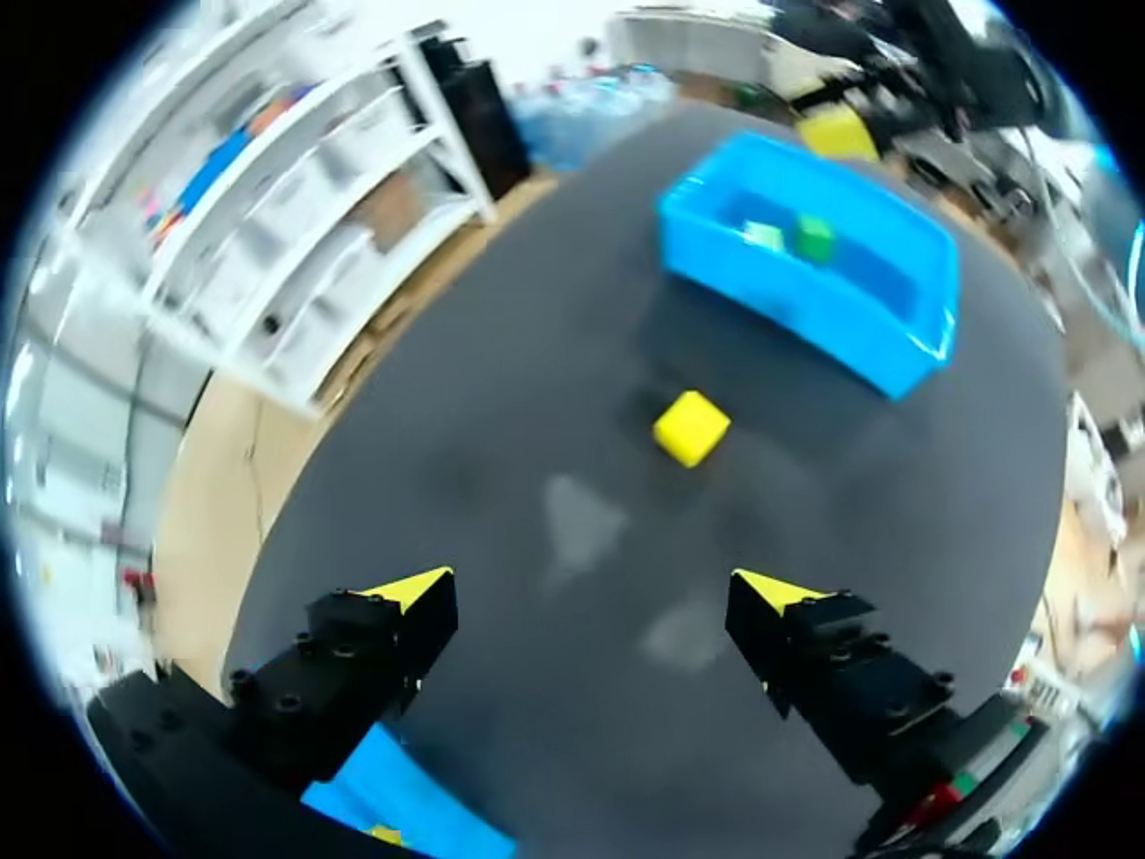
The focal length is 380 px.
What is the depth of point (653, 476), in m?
0.242
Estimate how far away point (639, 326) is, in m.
0.280
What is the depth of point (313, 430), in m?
1.222
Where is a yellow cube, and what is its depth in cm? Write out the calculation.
Position in the image: (693, 432)
Endpoints: (669, 409), (712, 449)
Size in the image = √((712 − 669)² + (449 − 409)²) = 59 px
True size ≈ 3.5 cm
Depth = focal length × true size / size in the image = 380 × 3.5 / 59 = 22.5 cm
